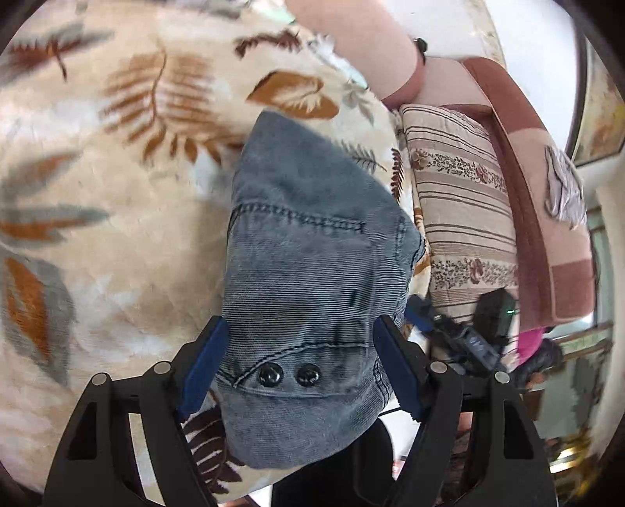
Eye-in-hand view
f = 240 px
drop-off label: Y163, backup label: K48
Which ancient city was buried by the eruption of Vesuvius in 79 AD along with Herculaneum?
Pompeii
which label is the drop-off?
Y163
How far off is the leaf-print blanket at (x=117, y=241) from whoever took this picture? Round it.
11 cm
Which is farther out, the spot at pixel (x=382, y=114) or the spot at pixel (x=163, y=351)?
the spot at pixel (x=382, y=114)
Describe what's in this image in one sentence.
A wrist-view shot of a folded grey denim garment on a leaf-print bedspread, with black and blue gripper fingers in front and a pink sofa with a striped cushion in the background.
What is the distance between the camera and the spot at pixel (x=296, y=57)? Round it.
29 cm
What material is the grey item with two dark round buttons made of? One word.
Denim
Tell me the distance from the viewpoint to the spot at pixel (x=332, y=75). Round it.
37 cm
